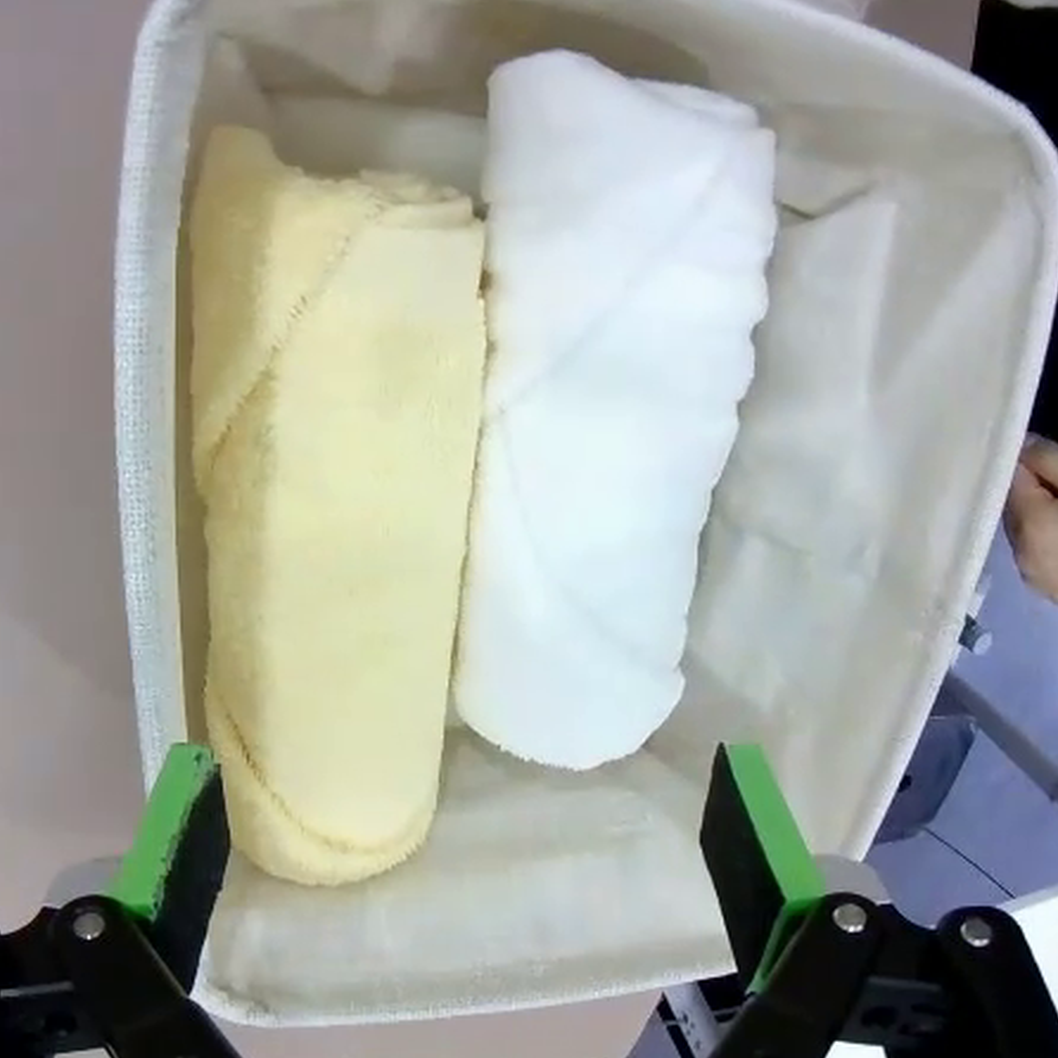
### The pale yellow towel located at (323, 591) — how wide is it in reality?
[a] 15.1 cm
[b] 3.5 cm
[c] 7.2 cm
c

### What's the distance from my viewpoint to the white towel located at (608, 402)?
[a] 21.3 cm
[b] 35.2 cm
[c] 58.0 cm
a

